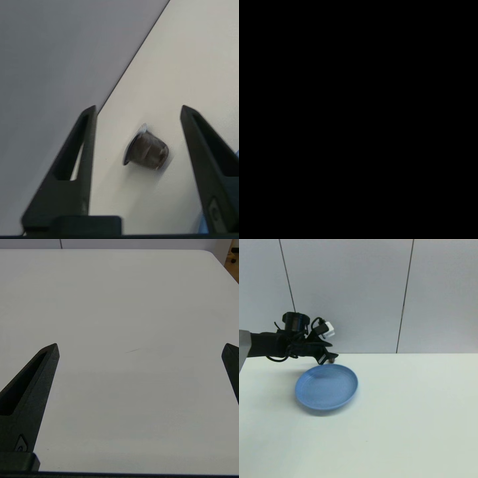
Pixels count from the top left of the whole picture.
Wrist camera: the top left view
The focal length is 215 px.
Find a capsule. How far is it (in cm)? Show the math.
Location: (146, 150)
Edges: (130, 143), (162, 166)
Apparent size = √((162 - 130)² + (166 - 143)²) = 39 px
True size ≈ 2.9 cm
Depth = focal length · true size / apparent size = 215 · 2.9 / 39 = 16.0 cm
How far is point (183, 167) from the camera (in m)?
0.163
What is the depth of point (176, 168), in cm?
16.5
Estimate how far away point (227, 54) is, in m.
0.176
